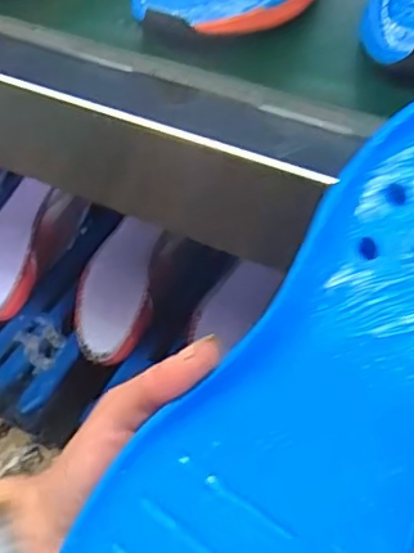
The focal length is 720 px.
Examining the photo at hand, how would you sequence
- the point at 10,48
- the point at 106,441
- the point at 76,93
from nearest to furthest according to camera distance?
1. the point at 106,441
2. the point at 76,93
3. the point at 10,48

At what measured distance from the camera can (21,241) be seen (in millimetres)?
788

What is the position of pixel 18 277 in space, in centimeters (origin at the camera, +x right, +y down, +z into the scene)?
(-20.5, 0.0, 78.2)

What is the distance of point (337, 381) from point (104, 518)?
95 millimetres

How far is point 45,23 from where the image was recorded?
42.6cm

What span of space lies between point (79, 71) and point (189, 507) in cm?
23.5

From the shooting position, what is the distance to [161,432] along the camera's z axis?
0.874 ft

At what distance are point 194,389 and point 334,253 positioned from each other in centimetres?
7.0

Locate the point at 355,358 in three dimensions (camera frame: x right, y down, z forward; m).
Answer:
(0.051, 0.028, 0.258)

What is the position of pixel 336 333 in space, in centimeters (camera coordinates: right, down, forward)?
(4.5, 1.9, 26.0)

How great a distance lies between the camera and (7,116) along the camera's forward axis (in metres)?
0.408

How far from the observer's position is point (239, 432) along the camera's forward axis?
0.862ft

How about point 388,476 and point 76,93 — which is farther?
point 76,93

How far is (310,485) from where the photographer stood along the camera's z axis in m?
0.257

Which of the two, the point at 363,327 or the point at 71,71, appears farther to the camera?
the point at 71,71

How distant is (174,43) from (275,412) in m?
0.228

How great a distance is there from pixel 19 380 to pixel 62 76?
44.3 cm

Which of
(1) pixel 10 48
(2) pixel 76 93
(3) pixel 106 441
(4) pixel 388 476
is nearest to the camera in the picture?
(4) pixel 388 476

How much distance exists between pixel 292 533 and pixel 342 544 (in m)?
0.016

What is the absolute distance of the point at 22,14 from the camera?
0.436 metres

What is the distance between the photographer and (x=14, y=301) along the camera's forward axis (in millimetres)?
782

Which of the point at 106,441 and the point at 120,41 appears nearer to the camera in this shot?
the point at 106,441

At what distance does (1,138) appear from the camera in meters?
0.428
